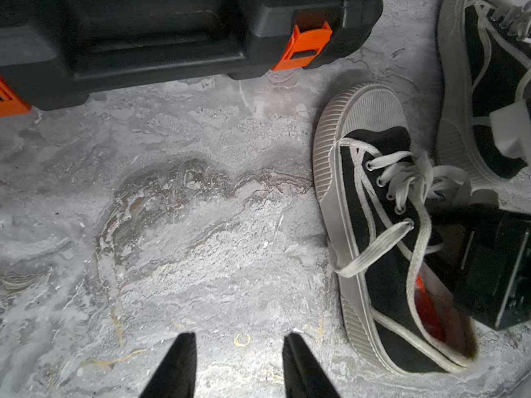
Question: Would the black-and-white sneaker located at (x=511, y=54) remain out ahead of the end effector after it moves 38 centimetres forward? True or false?
Answer: False.

Question: which direction should the robot hand go, and how much, to face the black-and-white sneaker located at (x=511, y=54) straight on
Give it in centimetres. Use a full sentence.
Answer: The in-plane displacement between the gripper axis and the black-and-white sneaker located at (x=511, y=54) amounts to 26.0 centimetres to the right and 8.4 centimetres up.

